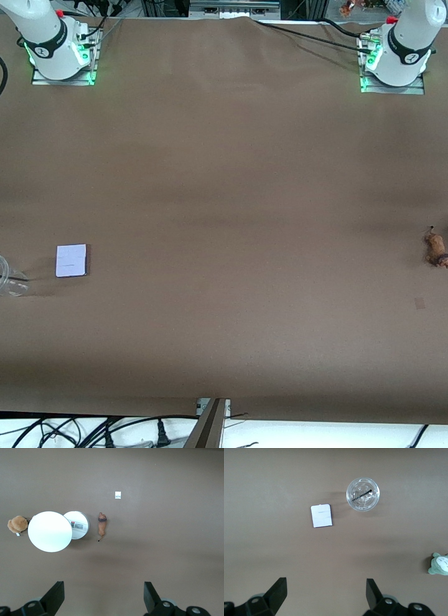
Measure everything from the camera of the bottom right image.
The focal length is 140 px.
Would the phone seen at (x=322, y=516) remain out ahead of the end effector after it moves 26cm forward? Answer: Yes.
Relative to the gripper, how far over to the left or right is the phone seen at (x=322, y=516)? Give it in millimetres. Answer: 44mm to the left.
